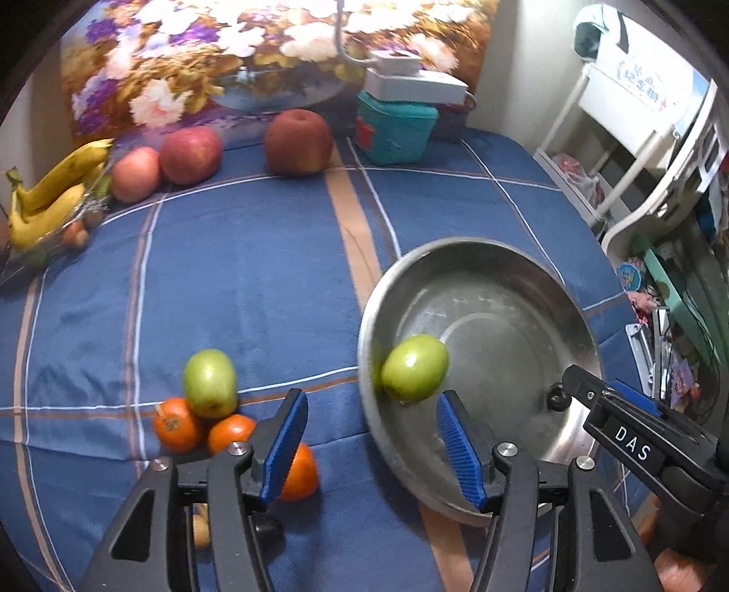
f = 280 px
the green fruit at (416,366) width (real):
3.8 centimetres.
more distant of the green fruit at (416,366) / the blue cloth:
The blue cloth.
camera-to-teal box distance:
26.0 centimetres.
